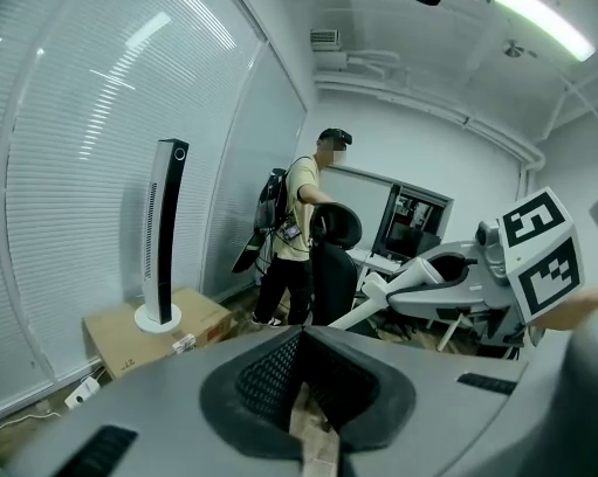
Give a pixel on the backpack, and its distance along the optical axis in metres.

(270,201), 1.13 meters

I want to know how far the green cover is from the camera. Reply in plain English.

I can't spot any green cover.

How distant is pixel (338,304) from pixel (183,139)? Reply in plain English.

That's roughly 1.18 meters.

For this image, determine the depth of pixel (382,184). Reply in plain English.

Around 2.32 meters.

